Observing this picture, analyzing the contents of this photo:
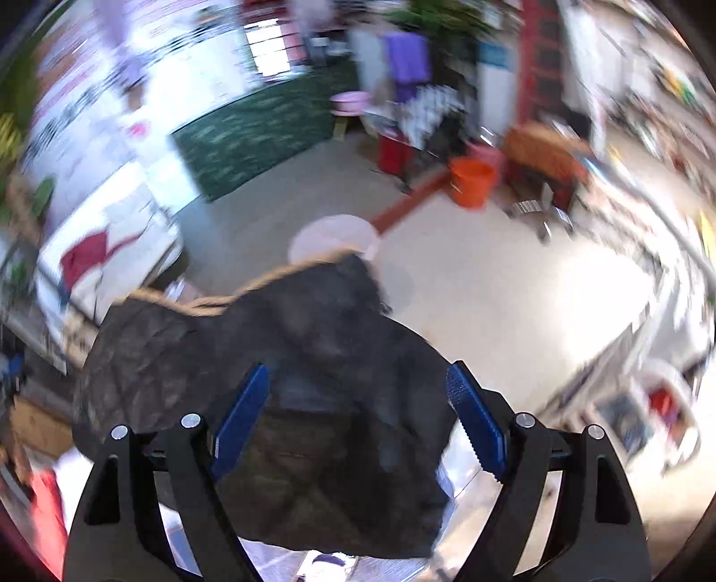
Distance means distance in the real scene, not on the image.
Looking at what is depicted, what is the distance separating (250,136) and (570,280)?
257.6cm

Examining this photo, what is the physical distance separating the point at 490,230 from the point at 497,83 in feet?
3.793

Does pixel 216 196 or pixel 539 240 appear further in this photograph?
pixel 216 196

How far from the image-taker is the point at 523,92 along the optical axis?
115.5 cm

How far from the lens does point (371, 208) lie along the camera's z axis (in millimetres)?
1600

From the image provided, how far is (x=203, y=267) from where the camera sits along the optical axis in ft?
5.161

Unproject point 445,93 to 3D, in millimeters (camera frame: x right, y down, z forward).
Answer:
(585, -1260, 1366)

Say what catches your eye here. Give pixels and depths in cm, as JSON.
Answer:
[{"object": "orange bucket", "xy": [472, 182], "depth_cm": 147.0}]

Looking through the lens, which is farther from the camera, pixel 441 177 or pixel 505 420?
pixel 441 177

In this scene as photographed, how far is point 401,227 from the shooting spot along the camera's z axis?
165.1cm

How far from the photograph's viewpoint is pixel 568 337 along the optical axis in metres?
1.039

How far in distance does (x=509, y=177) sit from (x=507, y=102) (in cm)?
59.1

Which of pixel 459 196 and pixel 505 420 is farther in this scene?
pixel 459 196

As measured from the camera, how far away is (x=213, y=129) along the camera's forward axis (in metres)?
1.729

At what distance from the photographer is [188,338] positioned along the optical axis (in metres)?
0.244

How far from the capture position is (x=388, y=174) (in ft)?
5.992

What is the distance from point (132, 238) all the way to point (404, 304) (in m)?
1.662

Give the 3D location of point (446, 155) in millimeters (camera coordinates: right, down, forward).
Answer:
(670, -976, 1757)
